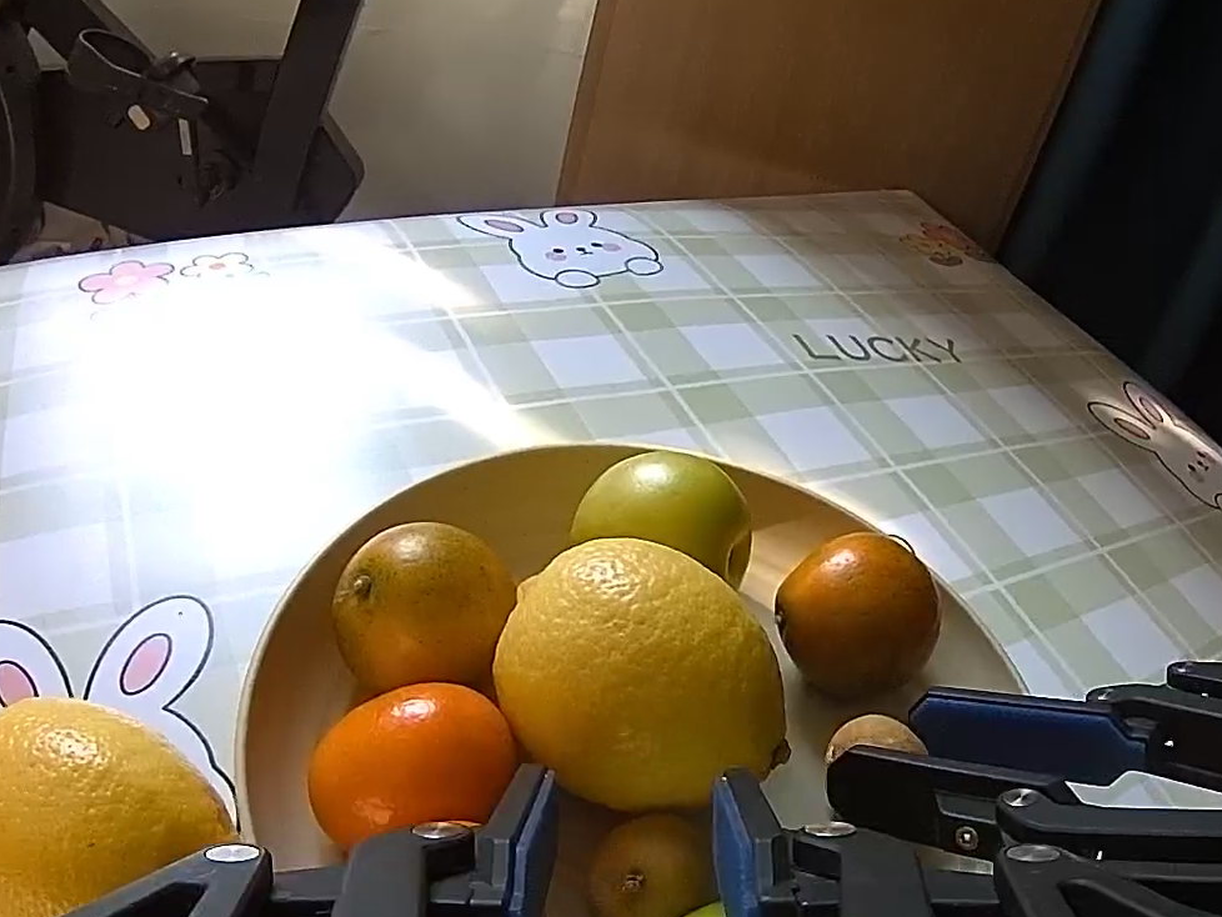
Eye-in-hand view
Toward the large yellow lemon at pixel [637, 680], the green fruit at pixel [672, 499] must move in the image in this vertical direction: down.
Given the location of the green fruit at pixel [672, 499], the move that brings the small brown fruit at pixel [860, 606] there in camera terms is 5 centimetres left, 3 centimetres up and 0 centimetres forward.
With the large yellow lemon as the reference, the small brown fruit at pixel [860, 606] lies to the right in the picture.
